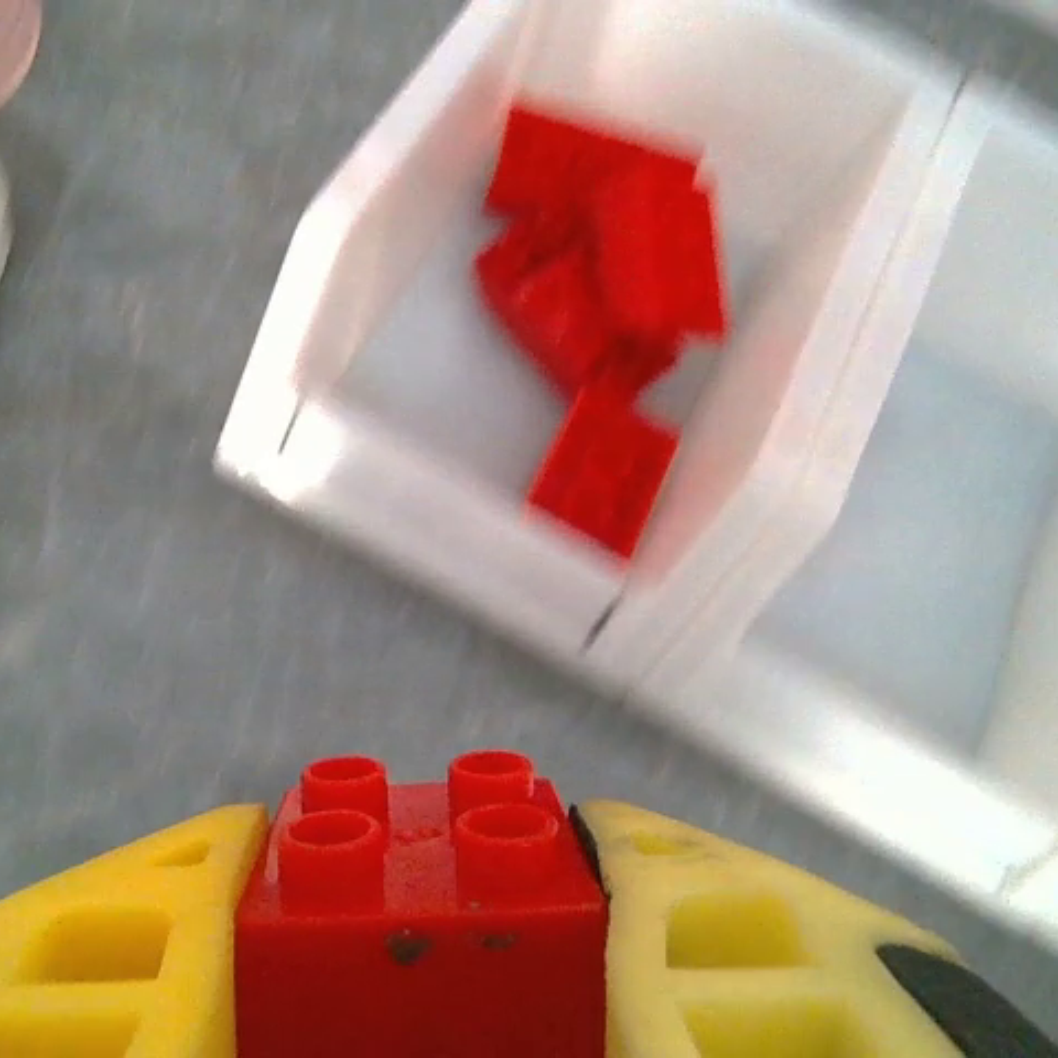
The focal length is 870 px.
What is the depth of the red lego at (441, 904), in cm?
6.9
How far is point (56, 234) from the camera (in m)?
0.262
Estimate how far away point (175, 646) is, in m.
0.232
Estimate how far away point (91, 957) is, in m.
0.065
